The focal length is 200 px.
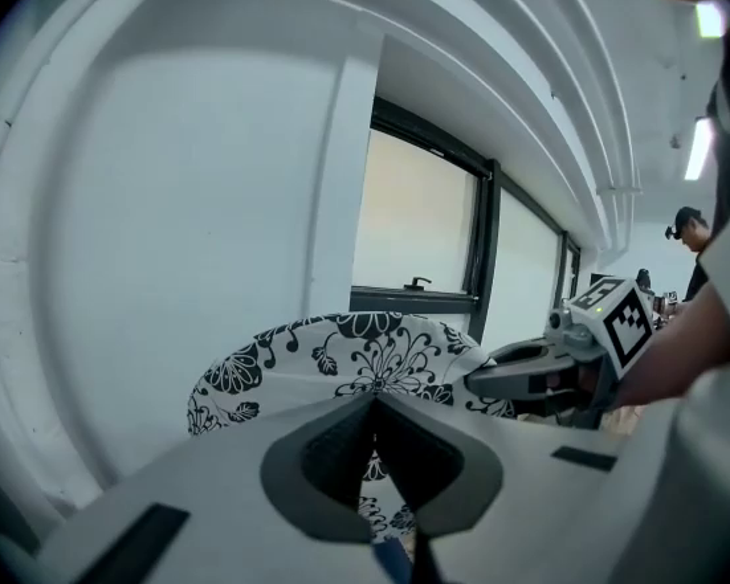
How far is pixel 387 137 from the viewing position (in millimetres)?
778

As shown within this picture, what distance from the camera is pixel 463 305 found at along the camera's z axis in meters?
1.04

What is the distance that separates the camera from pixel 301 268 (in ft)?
1.37

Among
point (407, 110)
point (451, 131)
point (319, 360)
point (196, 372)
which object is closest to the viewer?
point (319, 360)

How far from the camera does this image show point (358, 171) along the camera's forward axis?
412mm

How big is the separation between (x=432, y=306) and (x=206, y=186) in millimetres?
952

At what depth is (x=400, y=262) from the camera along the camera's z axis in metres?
0.92

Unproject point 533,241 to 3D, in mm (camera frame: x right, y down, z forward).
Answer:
(1462, -442, 1401)

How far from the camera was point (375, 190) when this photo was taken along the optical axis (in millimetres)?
811

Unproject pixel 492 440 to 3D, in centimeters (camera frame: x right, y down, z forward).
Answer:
(4.2, 5.0, 5.1)

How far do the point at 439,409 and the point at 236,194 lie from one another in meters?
0.47

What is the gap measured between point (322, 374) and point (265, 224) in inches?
13.72

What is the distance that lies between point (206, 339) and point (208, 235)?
21.8 centimetres

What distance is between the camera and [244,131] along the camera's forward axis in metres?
0.32

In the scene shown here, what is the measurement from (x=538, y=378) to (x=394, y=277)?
794mm

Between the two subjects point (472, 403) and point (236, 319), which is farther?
point (236, 319)

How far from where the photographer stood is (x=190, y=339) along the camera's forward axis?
34.3 centimetres

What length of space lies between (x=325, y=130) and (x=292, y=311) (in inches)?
16.58

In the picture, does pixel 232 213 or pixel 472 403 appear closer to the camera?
pixel 472 403

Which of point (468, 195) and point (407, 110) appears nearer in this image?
point (407, 110)

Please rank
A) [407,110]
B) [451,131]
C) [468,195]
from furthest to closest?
[468,195]
[451,131]
[407,110]

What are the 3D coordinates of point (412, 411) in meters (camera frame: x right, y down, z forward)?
(0.022, 0.057, 0.085)

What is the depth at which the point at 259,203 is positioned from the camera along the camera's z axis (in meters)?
0.36
